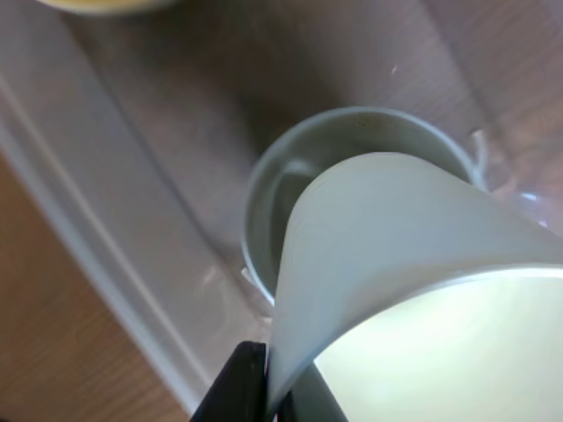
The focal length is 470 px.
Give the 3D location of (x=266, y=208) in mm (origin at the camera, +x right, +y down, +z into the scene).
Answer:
(-8, -1, 249)

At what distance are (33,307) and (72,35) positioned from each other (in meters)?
0.155

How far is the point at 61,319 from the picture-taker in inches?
10.49

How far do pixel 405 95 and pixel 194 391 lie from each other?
205 mm

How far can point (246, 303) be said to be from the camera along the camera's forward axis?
26.5 cm

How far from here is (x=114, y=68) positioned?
0.786 ft

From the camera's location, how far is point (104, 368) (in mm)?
272

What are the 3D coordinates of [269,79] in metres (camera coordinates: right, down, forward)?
(-0.007, -0.068, 0.241)

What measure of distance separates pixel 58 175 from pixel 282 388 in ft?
0.721

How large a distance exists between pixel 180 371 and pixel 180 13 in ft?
0.652

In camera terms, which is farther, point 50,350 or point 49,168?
point 50,350

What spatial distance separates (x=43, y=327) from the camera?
267 mm

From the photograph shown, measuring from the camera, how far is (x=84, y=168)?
250 millimetres

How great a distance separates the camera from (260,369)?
8.4 cm

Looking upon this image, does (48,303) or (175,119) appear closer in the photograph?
(175,119)

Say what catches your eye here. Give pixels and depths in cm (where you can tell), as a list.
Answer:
- grey bowl (272,205): 25.0 cm
- pale cup (447,303)

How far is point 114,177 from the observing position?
250mm
